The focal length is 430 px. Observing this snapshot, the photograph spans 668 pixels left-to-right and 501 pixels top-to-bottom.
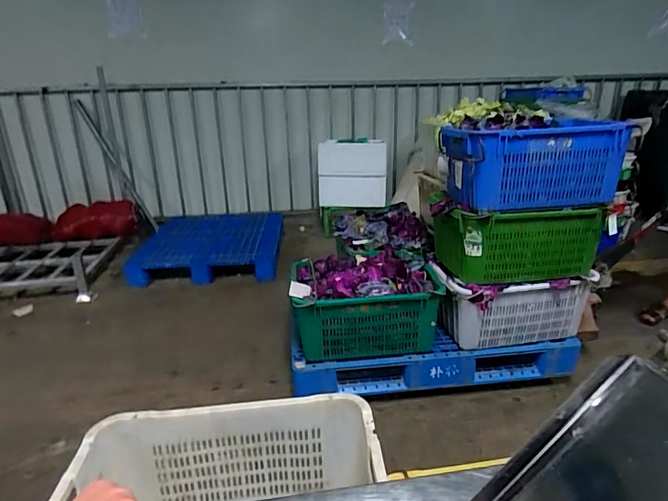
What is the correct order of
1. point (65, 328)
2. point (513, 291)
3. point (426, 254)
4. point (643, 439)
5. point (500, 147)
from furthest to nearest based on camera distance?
point (65, 328) → point (426, 254) → point (513, 291) → point (500, 147) → point (643, 439)

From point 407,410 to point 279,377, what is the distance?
0.57 metres

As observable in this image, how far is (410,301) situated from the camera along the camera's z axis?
63.22 inches

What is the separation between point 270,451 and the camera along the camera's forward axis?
98.5cm

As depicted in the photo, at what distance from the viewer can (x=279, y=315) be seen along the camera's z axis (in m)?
2.37

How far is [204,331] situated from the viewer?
2.31 m

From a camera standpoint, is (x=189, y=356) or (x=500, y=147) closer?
(x=500, y=147)

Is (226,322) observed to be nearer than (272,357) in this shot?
No

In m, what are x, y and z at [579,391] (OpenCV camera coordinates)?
(0.162, 0.093, 0.284)

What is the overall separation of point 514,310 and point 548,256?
240mm

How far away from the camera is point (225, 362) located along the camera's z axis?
6.954 feet

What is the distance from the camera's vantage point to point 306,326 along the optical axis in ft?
5.42

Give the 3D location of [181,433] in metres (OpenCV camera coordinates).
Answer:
(-0.329, 0.397, 0.932)

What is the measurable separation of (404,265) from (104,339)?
61.82 inches

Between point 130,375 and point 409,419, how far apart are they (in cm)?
125.0

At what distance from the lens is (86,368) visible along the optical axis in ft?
6.46

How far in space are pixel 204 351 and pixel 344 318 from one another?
36.82 inches

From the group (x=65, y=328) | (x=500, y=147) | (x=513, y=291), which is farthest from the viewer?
(x=65, y=328)

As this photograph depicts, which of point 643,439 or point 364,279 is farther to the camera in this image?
point 364,279

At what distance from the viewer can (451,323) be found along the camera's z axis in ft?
5.71

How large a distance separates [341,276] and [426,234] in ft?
2.13

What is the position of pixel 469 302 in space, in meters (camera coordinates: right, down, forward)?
(0.509, 0.194, 1.615)

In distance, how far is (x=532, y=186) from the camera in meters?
1.54
